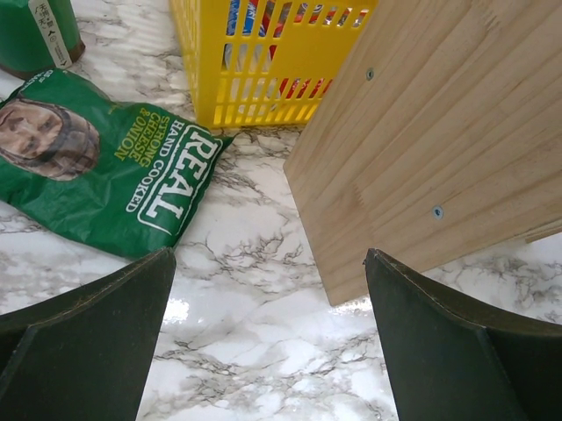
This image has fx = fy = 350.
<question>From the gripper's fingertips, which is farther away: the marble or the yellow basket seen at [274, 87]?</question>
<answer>The yellow basket.</answer>
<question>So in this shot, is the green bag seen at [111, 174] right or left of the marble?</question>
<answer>Left.</answer>
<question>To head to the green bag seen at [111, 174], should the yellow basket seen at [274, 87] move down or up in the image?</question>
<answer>Down.</answer>
